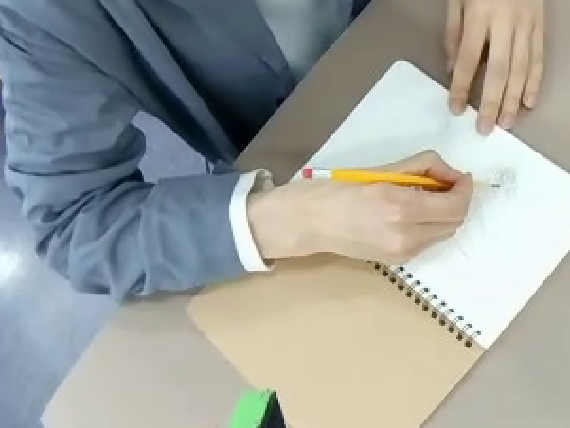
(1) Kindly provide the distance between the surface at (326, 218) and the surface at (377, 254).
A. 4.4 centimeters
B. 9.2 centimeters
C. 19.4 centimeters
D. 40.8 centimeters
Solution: A
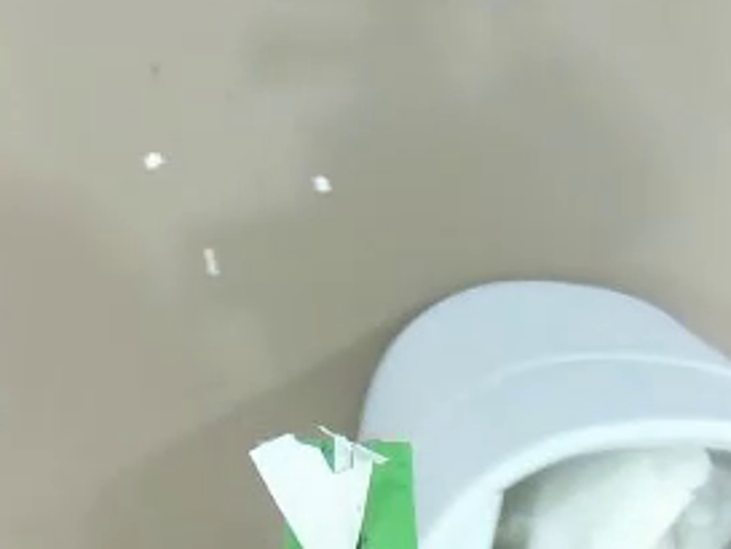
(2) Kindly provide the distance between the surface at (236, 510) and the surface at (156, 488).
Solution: 3.1 centimeters
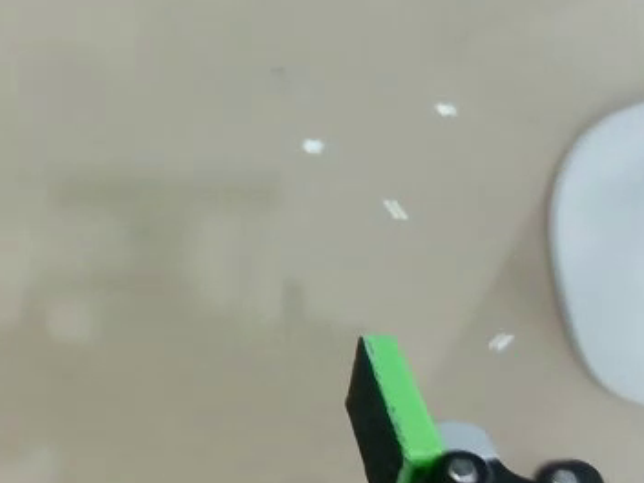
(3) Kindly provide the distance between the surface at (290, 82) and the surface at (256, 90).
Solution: 1.4 centimeters
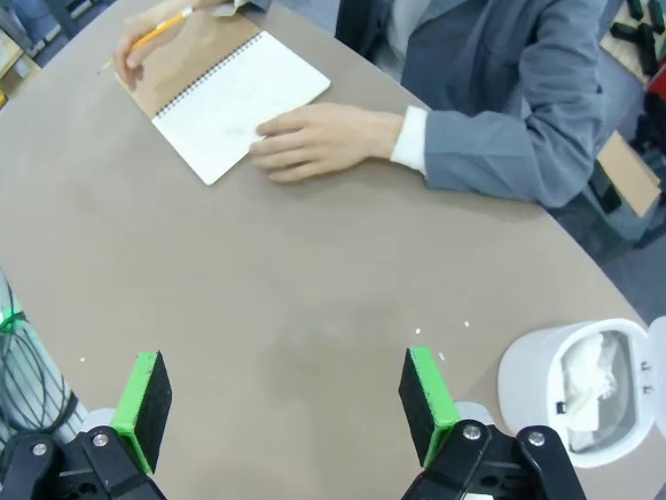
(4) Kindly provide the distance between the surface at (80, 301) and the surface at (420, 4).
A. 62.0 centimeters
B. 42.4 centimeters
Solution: A
